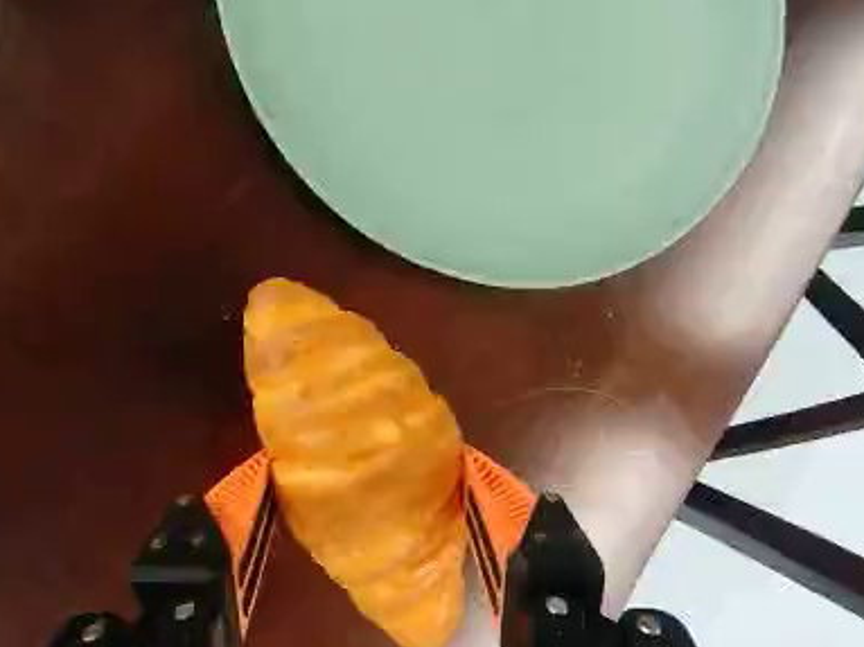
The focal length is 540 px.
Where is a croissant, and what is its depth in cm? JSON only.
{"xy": [364, 442], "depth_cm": 16.4}
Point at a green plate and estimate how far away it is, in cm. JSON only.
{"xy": [499, 12], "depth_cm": 23.4}
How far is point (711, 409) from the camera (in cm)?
26.6
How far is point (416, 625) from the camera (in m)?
0.184
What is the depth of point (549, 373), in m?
0.251
